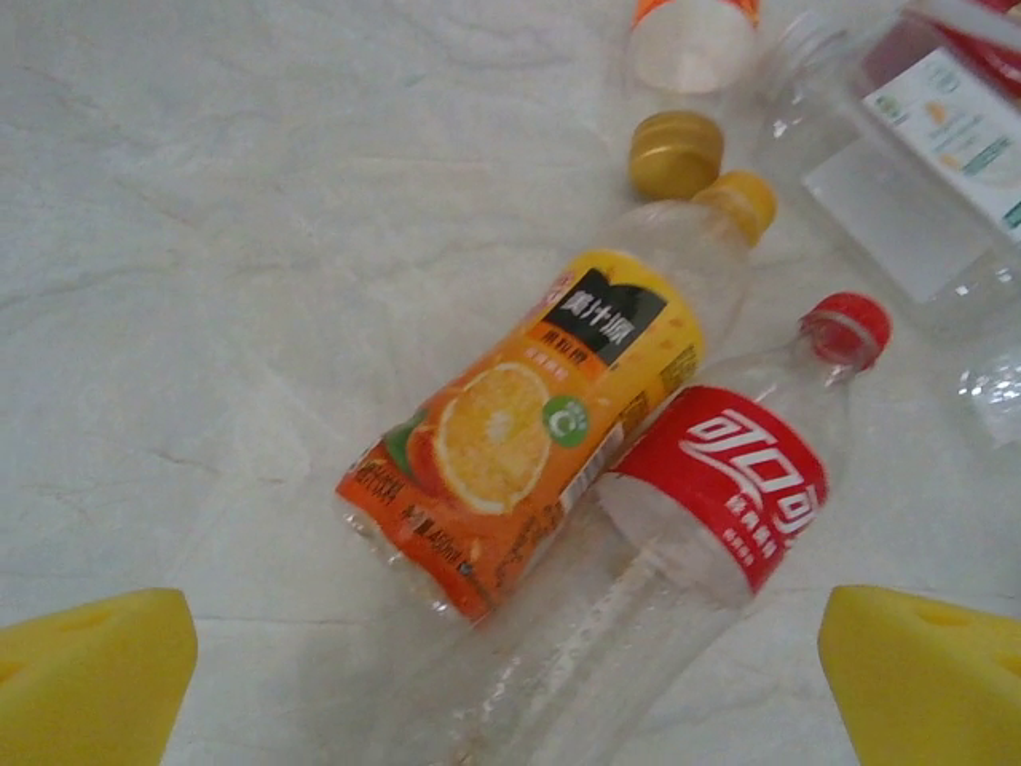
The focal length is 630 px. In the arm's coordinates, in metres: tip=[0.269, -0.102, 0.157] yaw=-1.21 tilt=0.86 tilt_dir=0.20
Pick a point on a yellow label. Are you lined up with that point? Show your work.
Yellow label: pixel (469, 485)
Going straight down, the gripper lands at: (435, 634)
Gap right in the image ≈ 0.004 m
Gap up in the image ≈ 0.038 m
Image right, in the arm's axes = (cos(yaw), sin(yaw)) = (cos(-1.21), sin(-1.21)) = (0.353, -0.936)
Image up, in the arm's axes = (-sin(yaw), cos(yaw)) = (0.936, 0.353)
Move = gap right × image right + gap up × image up = 0.004 × (0.353, -0.936) + 0.038 × (0.936, 0.353) = (0.037, 0.010) m
Goal = tip + move = (0.269, -0.102) + (0.037, 0.010) = (0.306, -0.092) m
Length of the move = √(0.037² + 0.010²) = 0.038 m
Lined up (within 0.02 m)? 0.038 ≥ 0.02, so no
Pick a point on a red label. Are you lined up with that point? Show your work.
Red label: pixel (718, 450)
Going straight down, the gripper lands at: (435, 634)
Gap right in the image ≈ 0.080 m
Gap up in the image ≈ 0.051 m
Image right, in the arm's axes = (cos(yaw), sin(yaw)) = (cos(-1.21), sin(-1.21)) = (0.353, -0.936)
Image up, in the arm's axes = (-sin(yaw), cos(yaw)) = (0.936, 0.353)
Move = gap right × image right + gap up × image up = 0.080 × (0.353, -0.936) + 0.051 × (0.936, 0.353) = (0.076, -0.057) m
Goal = tip + move = (0.269, -0.102) + (0.076, -0.057) = (0.345, -0.159) m
Length of the move = √(0.076² + (-0.057)²) = 0.095 m
Lined up (within 0.02 m)? 0.095 ≥ 0.02, so no
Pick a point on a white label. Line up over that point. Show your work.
White label: pixel (945, 112)
Going straight down, the gripper lands at: (435, 634)
Gap right in the image ≈ 0.210 m
Gap up in the image ≈ 0.207 m
Image right, in the arm's axes = (cos(yaw), sin(yaw)) = (cos(-1.21), sin(-1.21)) = (0.353, -0.936)
Image up, in the arm's axes = (-sin(yaw), cos(yaw)) = (0.936, 0.353)
Move = gap right × image right + gap up × image up = 0.210 × (0.353, -0.936) + 0.207 × (0.936, 0.353) = (0.268, -0.123) m
Goal = tip + move = (0.269, -0.102) + (0.268, -0.123) = (0.537, -0.225) m
Length of the move = √(0.268² + (-0.123)²) = 0.295 m
Lined up before moving (within 0.02 m)? 0.295 ≥ 0.02, so no
